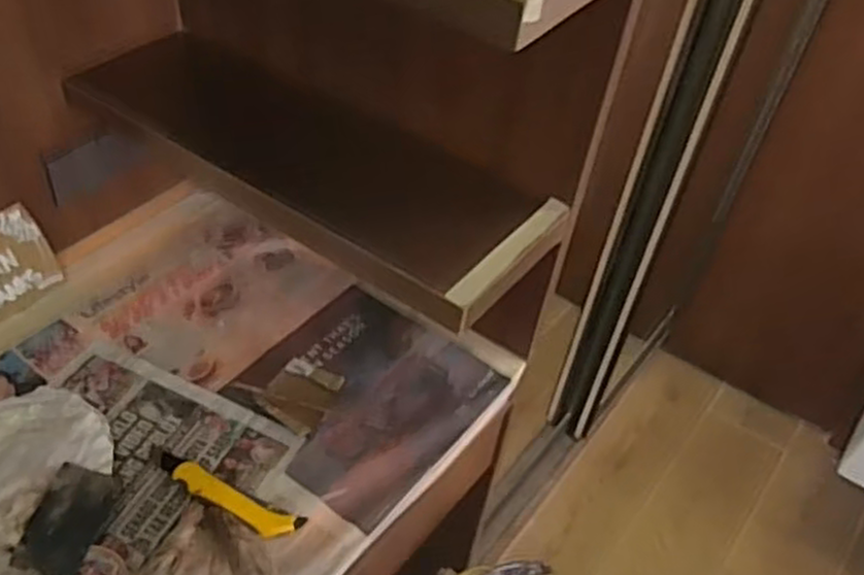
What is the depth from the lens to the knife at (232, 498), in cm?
85.1
